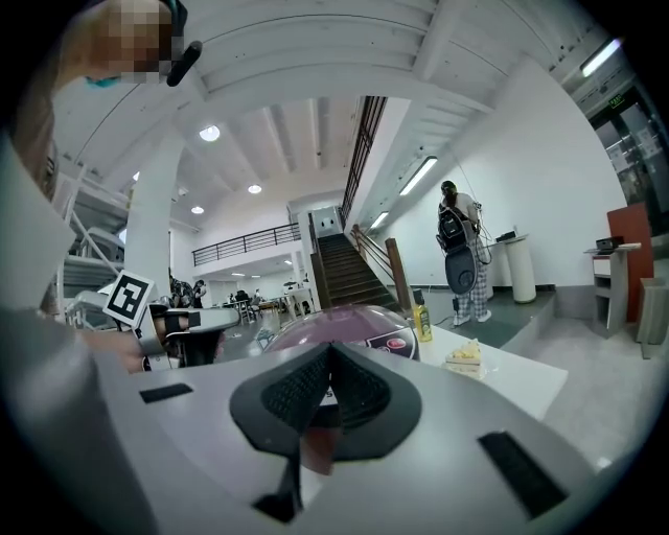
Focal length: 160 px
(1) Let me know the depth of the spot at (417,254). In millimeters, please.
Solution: Around 3991mm.
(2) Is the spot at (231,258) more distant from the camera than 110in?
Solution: yep
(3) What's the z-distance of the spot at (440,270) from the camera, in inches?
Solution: The camera is 125.5in from the spot at (440,270).
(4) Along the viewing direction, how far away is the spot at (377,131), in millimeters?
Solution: Maybe 1896mm.
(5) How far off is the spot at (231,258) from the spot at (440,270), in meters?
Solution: Approximately 7.889m.
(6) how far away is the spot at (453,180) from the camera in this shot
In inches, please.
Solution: Close to 86.9in.
